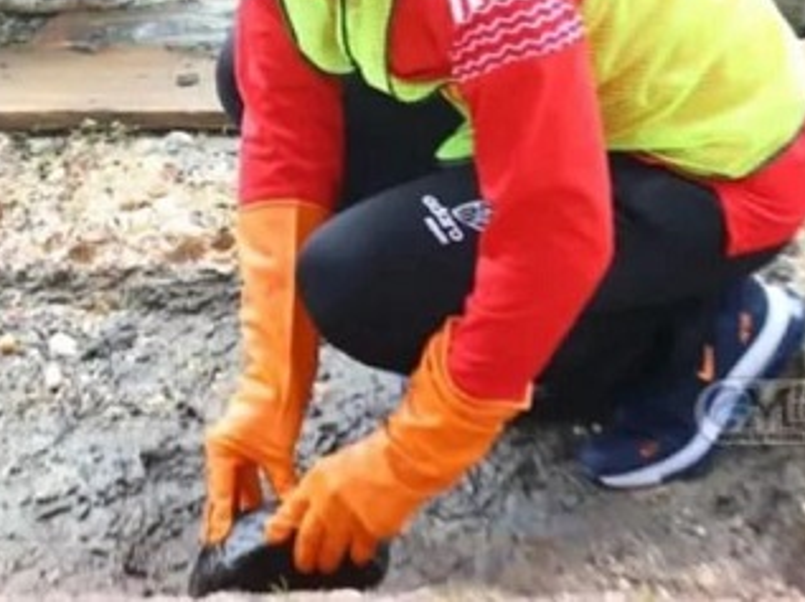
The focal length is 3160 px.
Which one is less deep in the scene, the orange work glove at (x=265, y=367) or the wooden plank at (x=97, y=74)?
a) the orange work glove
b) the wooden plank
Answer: a
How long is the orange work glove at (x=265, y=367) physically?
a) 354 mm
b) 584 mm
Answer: a
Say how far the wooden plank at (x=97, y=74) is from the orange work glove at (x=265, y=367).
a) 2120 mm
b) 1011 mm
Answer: b
